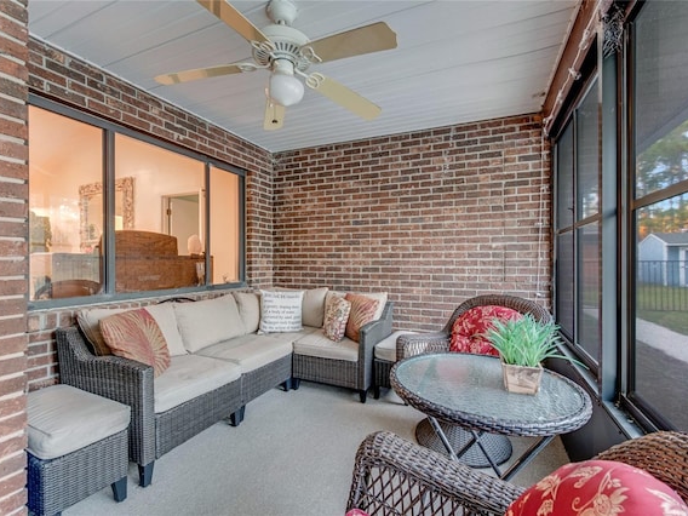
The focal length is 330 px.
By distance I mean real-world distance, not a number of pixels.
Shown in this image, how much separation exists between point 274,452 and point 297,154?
10.8ft

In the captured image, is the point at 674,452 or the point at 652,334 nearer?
the point at 674,452

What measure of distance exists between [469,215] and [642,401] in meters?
2.24

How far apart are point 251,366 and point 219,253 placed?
1680mm

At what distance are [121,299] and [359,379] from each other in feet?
6.63

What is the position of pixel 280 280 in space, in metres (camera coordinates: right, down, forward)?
(-0.82, 0.29, 4.34)

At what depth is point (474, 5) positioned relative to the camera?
1.73 m

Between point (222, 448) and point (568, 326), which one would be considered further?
point (568, 326)

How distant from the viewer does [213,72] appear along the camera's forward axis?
1823 mm

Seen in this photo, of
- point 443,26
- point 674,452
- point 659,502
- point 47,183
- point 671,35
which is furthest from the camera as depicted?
point 47,183

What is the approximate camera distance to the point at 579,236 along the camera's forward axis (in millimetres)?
2327

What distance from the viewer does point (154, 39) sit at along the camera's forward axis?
2075 millimetres

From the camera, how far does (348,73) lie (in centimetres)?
241

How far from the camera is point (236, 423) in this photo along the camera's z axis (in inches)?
95.1

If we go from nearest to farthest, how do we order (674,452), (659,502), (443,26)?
(659,502)
(674,452)
(443,26)

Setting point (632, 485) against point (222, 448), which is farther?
point (222, 448)

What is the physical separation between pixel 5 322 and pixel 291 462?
1.54 m

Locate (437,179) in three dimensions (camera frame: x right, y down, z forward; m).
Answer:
(0.99, -0.82, 3.48)

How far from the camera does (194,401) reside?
6.87 feet

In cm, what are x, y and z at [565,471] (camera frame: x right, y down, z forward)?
(44, 43, 65)

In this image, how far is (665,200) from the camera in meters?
1.19

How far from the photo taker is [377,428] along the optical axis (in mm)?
2385

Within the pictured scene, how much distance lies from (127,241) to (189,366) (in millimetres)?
1278
